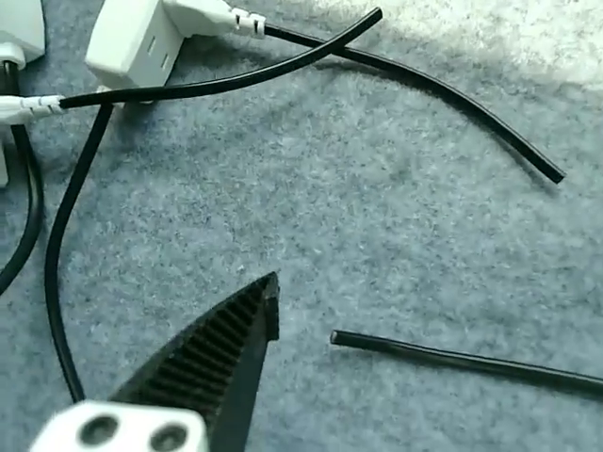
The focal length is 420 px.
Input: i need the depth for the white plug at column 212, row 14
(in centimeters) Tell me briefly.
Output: Somewhere near 16.4 cm.
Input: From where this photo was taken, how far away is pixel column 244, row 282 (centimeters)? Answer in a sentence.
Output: I'd say 16.5 cm.
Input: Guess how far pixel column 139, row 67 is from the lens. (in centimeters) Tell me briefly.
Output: Roughly 16.3 cm.
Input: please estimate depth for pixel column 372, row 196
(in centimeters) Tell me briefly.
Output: 16.3 cm, roughly.
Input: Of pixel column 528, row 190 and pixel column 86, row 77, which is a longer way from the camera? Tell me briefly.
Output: Probably pixel column 86, row 77.
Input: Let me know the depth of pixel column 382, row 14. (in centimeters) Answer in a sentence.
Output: Its depth is about 16.5 cm.
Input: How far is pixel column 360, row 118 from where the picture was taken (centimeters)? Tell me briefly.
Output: Somewhere near 16.9 cm.
